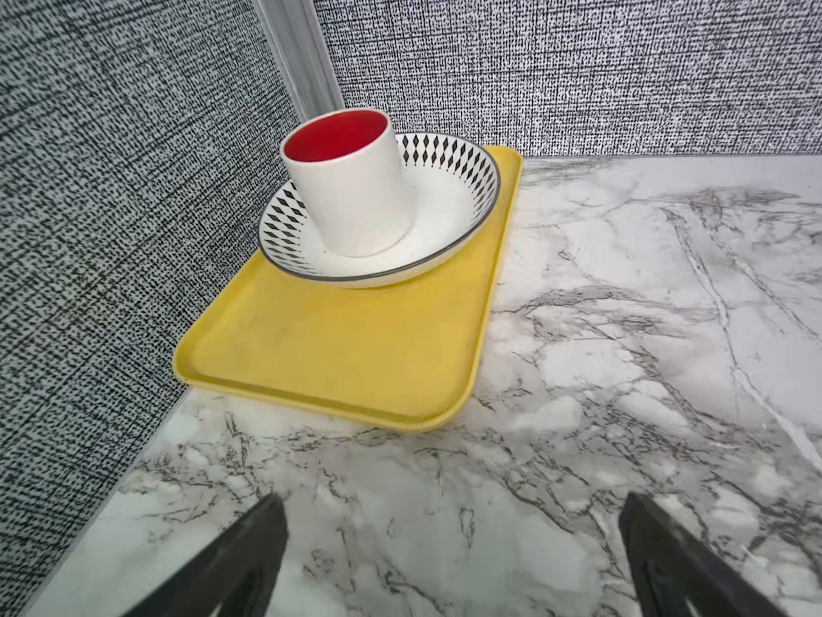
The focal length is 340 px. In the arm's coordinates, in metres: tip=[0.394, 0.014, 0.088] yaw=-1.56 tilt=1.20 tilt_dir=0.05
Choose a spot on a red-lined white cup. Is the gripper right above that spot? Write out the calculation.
Red-lined white cup: pixel (356, 197)
Going straight down, the gripper lands at: (469, 563)
Gap right in the image ≈ -0.066 m
Gap up in the image ≈ 0.193 m
Image right, in the arm's axes = (cos(yaw), sin(yaw)) = (cos(-1.56), sin(-1.56)) = (0.011, -1.000)
Image up, in the arm's axes = (-sin(yaw), cos(yaw)) = (1.000, 0.011)
Move = gap right × image right + gap up × image up = -0.066 × (0.011, -1.000) + 0.193 × (1.000, 0.011) = (0.192, 0.068) m
Target = tip + move = (0.394, 0.014) + (0.192, 0.068) = (0.586, 0.082) m
Length of the move = √(0.192² + 0.068²) = 0.204 m
Lined up (within 0.02 m)? 0.204 ≥ 0.02, so no
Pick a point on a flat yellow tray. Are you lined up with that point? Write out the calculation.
Flat yellow tray: pixel (344, 347)
Going straight down, the gripper lands at: (469, 563)
Gap right in the image ≈ -0.079 m
Gap up in the image ≈ 0.117 m
Image right, in the arm's axes = (cos(yaw), sin(yaw)) = (cos(-1.56), sin(-1.56)) = (0.011, -1.000)
Image up, in the arm's axes = (-sin(yaw), cos(yaw)) = (1.000, 0.011)
Move = gap right × image right + gap up × image up = -0.079 × (0.011, -1.000) + 0.117 × (1.000, 0.011) = (0.116, 0.080) m
Target = tip + move = (0.394, 0.014) + (0.116, 0.080) = (0.510, 0.094) m
Length of the move = √(0.116² + 0.080²) = 0.141 m
Lined up (within 0.02 m)? 0.141 ≥ 0.02, so no
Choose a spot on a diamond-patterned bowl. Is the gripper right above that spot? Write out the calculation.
Diamond-patterned bowl: pixel (451, 209)
Going straight down, the gripper lands at: (469, 563)
Gap right in the image ≈ -0.003 m
Gap up in the image ≈ 0.243 m
Image right, in the arm's axes = (cos(yaw), sin(yaw)) = (cos(-1.56), sin(-1.56)) = (0.011, -1.000)
Image up, in the arm's axes = (-sin(yaw), cos(yaw)) = (1.000, 0.011)
Move = gap right × image right + gap up × image up = -0.003 × (0.011, -1.000) + 0.243 × (1.000, 0.011) = (0.243, 0.006) m
Target = tip + move = (0.394, 0.014) + (0.243, 0.006) = (0.637, 0.020) m
Length of the move = √(0.243² + 0.006²) = 0.243 m
Lined up (within 0.02 m)? 0.243 ≥ 0.02, so no
